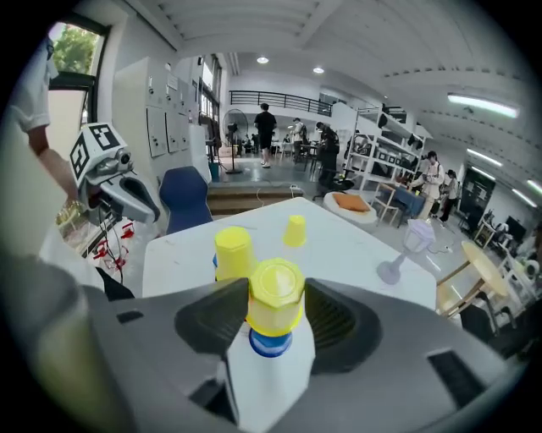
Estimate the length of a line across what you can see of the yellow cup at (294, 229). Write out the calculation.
Physical span: about 9.2 cm
Endpoints: (294, 215), (294, 246)
Span in the image = 246 - 215 = 31 px
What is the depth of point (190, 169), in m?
1.039
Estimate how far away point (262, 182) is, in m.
2.494
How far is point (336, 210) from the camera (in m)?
1.698
